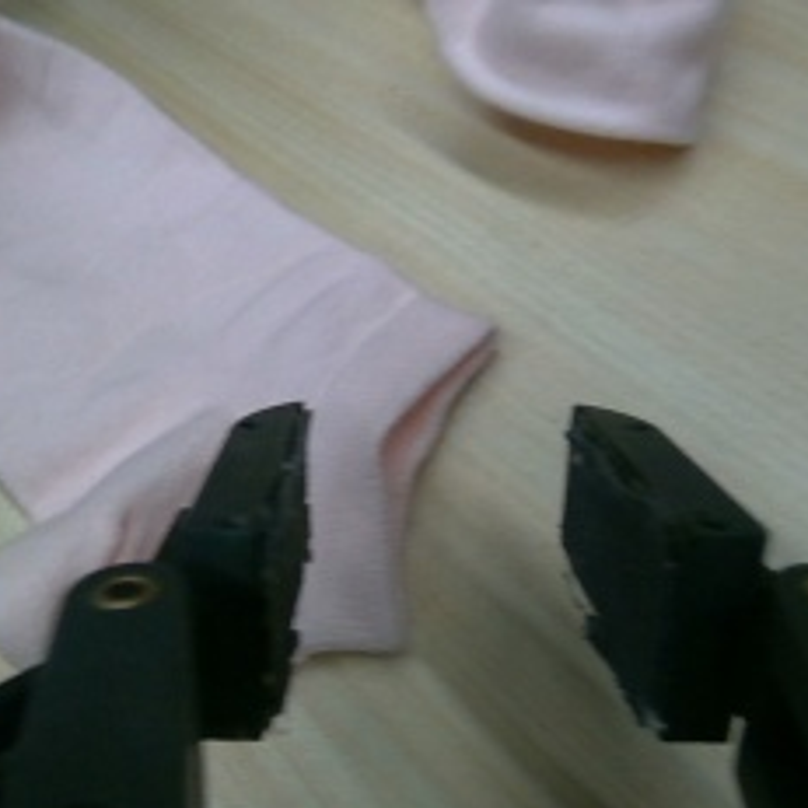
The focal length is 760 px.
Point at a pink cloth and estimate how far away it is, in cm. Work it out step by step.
Pixel: (592, 64)
Opposite edges: (456, 71), (711, 71)
Size in the image = 711 - 456 = 255 px
True size ≈ 4.8 cm
Depth = focal length * true size / size in the image = 760 * 4.8 / 255 = 14.3 cm
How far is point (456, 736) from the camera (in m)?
0.118
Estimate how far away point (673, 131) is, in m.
0.140
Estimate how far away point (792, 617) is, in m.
0.065
